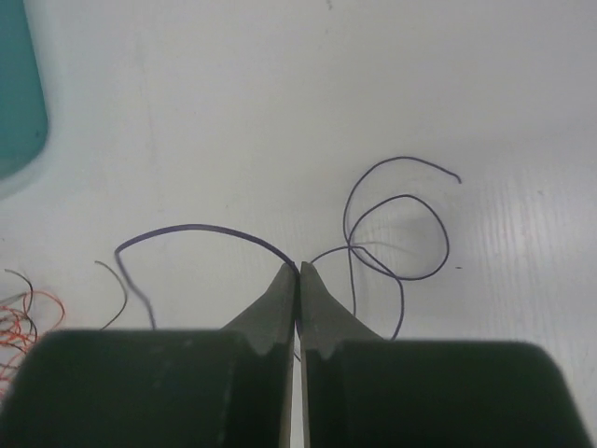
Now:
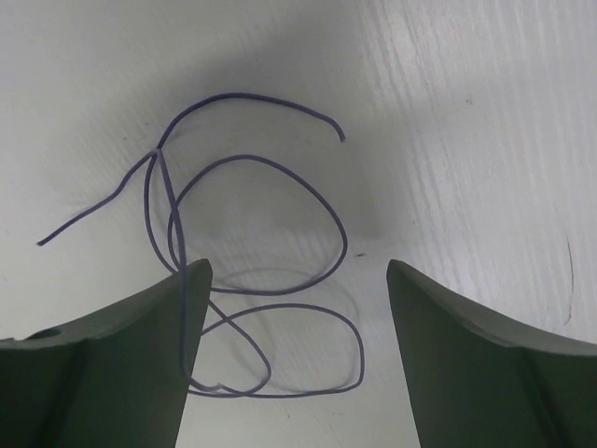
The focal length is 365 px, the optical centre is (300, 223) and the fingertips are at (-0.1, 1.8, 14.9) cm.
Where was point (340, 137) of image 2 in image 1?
[459, 182]
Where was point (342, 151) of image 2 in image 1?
[458, 193]
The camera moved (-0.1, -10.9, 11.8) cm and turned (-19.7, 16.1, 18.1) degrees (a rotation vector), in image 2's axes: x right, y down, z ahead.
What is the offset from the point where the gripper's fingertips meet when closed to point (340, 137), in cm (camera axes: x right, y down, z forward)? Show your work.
Match in image 1: (459, 182)
Lens distortion: small
Without the rotation = (459, 182) rotated by (19.7, -16.1, -18.1) degrees = (319, 18)
Shift in y = 18 - 137 = -119 px
Pixels from centre = 18 - 223 = -205 px
Depth = (focal length × move down - pixels from centre × move ahead) / shift = (365 × (-10.9) - (-205) × 11.8) / (-119) = (-3978.5 - (-2419)) / (-119) = -1559.5 / (-119) = 13.1 cm
Right of the camera = (x - centre x) × depth / focal length = (340 - 300) × 13.1 / 365 = 1.4 cm
Down from the camera = (y - centre y) × depth / focal length = (137 - 223) × 13.1 / 365 = -3.1 cm
From the fingertips = (right, down, depth) - fingertips = (1.4, -3.1, 13.1) - (-0.1, 1.8, 14.9) = (1.5, -4.9, -1.8) cm
Would closing now pinch that exact spot? no
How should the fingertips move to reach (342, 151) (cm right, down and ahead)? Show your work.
Match in image 1: (458, 193)
Lens distortion: small
Without the rotation = (458, 193) rotated by (19.7, -16.1, -18.1) degrees = (320, 31)
Shift in y = 31 - 151 = -120 px
Pixels from centre = 31 - 223 = -192 px
Depth = (focal length × move down - pixels from centre × move ahead) / shift = (365 × (-10.9) - (-192) × 11.8) / (-120) = (-3978.5 - (-2265.6)) / (-120) = -1712.9 / (-120) = 14.3 cm
Right of the camera = (x - centre x) × depth / focal length = (342 - 300) × 14.3 / 365 = 1.6 cm
Down from the camera = (y - centre y) × depth / focal length = (151 - 223) × 14.3 / 365 = -2.8 cm
From the fingertips = (right, down, depth) - fingertips = (1.6, -2.8, 14.3) - (-0.1, 1.8, 14.9) = (1.7, -4.6, -0.6) cm
Would closing now pinch that exact spot? no
